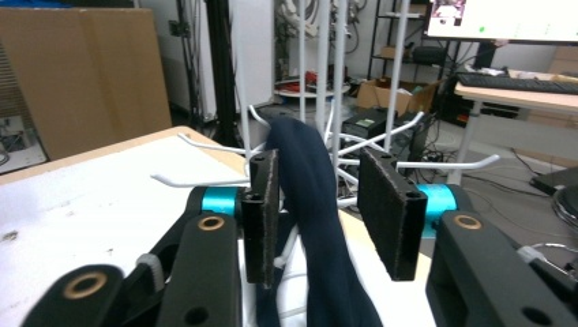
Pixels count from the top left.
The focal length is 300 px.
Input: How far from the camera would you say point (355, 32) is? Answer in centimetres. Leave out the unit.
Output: 301.7
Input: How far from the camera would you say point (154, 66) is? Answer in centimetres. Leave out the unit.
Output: 191.5
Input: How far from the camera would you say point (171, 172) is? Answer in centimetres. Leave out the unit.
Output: 57.5
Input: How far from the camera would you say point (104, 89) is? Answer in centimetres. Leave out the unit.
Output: 176.9
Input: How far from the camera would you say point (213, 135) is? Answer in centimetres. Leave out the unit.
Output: 169.5
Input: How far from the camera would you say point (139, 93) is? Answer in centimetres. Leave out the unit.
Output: 191.0
